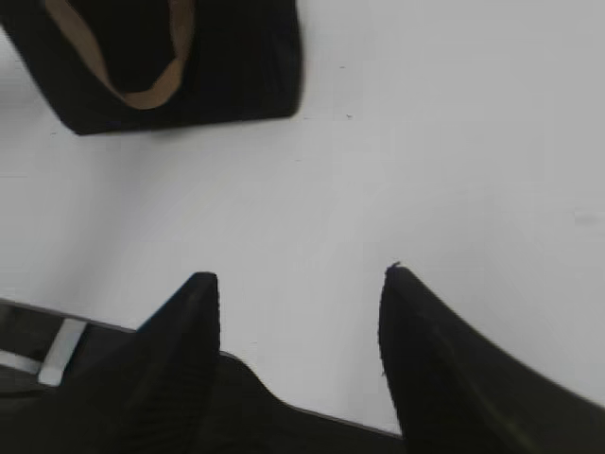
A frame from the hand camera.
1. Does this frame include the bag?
Yes.
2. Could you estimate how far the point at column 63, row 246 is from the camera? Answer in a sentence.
That's 42.7 centimeters.
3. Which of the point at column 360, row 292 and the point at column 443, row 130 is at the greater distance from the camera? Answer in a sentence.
The point at column 443, row 130, it's more distant.
